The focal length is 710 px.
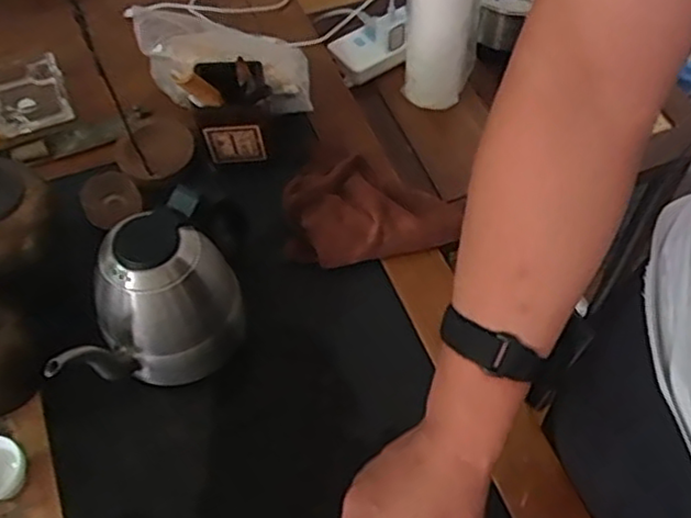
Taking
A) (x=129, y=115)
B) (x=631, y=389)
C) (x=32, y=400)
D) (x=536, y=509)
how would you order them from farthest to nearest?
(x=129, y=115)
(x=32, y=400)
(x=536, y=509)
(x=631, y=389)

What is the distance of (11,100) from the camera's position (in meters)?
0.880

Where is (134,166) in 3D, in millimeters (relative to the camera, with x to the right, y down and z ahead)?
(-247, -109, 843)

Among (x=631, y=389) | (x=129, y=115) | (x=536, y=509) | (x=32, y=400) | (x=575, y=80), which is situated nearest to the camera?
(x=575, y=80)

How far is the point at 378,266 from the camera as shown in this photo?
781 mm

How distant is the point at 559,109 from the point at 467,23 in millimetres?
556

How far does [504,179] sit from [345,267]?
40.0 centimetres

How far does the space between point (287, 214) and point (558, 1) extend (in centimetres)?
47.0

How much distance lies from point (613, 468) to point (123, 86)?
2.344ft

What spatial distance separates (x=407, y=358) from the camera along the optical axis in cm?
72.4

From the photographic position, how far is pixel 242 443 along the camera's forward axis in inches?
26.65

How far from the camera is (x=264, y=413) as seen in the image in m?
0.697

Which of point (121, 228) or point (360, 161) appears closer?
point (121, 228)

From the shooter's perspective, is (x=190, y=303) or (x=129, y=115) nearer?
(x=190, y=303)

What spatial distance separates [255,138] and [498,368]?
452 millimetres

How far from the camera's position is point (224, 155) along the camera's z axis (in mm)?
811

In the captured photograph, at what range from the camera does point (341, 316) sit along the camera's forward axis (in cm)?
76.1

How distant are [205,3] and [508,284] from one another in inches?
29.28

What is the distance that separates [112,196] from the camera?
0.806 metres

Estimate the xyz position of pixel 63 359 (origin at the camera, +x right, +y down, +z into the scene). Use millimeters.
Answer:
(-222, 79, 570)

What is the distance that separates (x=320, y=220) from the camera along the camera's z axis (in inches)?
29.54

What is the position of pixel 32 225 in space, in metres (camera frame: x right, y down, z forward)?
(-0.284, -0.030, 0.658)

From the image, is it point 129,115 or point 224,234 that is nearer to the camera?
point 224,234
